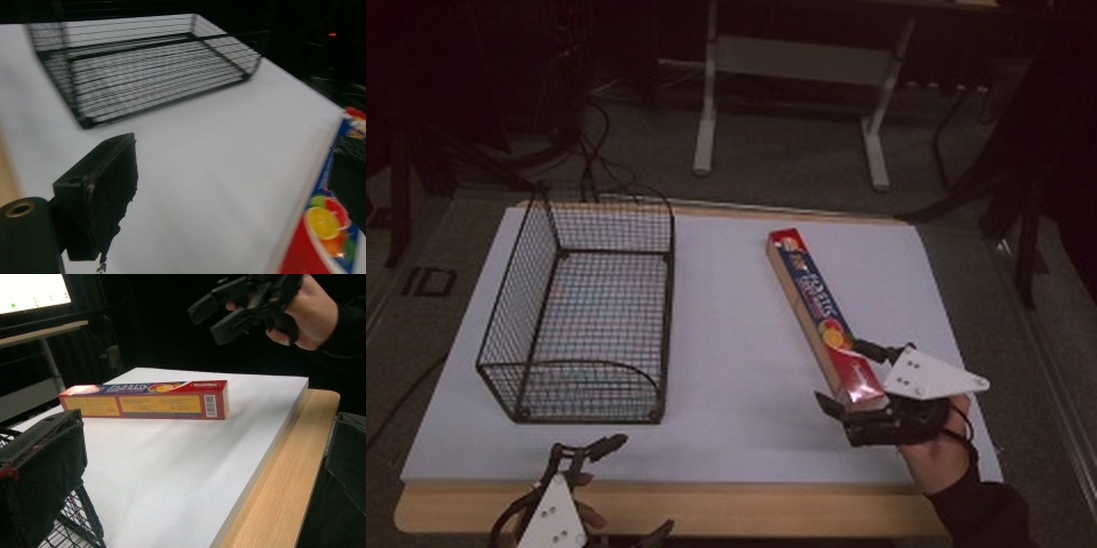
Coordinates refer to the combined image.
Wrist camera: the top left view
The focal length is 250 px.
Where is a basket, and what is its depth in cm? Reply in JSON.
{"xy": [142, 63], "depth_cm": 44.3}
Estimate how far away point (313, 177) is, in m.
0.33
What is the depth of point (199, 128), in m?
0.35
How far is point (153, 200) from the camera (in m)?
0.26
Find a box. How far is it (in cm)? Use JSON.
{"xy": [324, 227], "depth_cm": 21.5}
